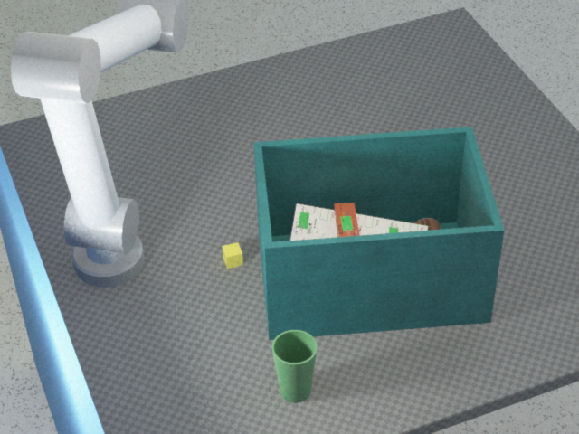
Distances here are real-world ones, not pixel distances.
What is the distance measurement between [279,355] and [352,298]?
6.37 inches

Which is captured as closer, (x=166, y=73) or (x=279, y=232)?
(x=279, y=232)

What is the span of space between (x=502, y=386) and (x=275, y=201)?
20.44 inches

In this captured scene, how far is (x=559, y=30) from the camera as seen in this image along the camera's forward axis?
397.3 centimetres

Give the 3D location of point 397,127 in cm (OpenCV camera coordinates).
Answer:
(21.9, -18.3, 243.6)

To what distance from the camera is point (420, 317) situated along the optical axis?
2025 mm

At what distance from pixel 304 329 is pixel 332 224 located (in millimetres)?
206

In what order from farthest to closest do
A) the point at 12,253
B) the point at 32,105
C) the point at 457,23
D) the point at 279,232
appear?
the point at 32,105 → the point at 457,23 → the point at 12,253 → the point at 279,232

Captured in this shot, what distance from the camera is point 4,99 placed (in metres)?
3.760

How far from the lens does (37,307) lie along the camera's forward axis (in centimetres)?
205.4

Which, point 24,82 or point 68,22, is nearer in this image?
point 24,82

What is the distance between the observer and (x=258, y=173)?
2009 millimetres

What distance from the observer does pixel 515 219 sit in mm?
2234

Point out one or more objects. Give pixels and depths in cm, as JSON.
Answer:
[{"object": "cup", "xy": [295, 363], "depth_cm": 185.2}]

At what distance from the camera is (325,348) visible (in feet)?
6.613

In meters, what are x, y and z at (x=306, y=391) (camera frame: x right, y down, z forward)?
(0.027, 0.278, 1.918)

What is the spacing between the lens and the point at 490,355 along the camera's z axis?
199.7cm

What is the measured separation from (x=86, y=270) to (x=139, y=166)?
32.4cm
